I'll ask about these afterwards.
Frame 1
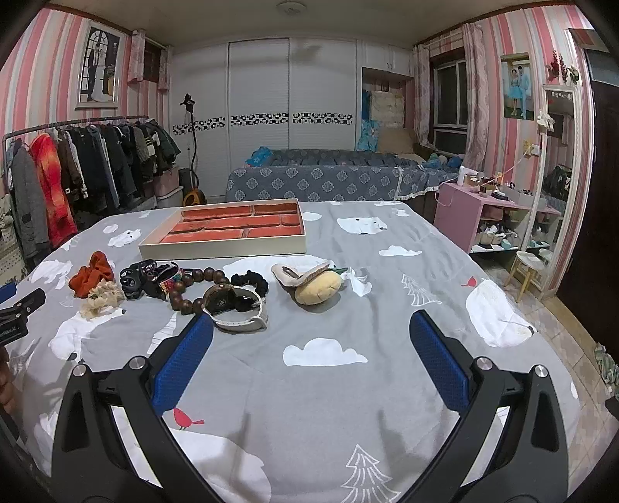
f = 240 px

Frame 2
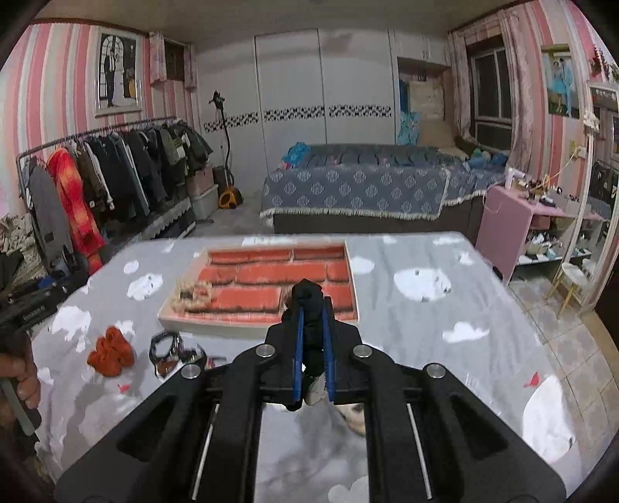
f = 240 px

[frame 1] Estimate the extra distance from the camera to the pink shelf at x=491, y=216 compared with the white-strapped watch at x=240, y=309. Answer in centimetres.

Around 113.6 cm

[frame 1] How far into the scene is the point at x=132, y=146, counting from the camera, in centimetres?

Around 159.7 cm

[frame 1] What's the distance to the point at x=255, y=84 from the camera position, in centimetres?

Around 287.5 cm

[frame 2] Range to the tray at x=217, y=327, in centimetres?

Around 33.2 cm

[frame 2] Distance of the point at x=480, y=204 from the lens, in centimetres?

Around 146.7 cm

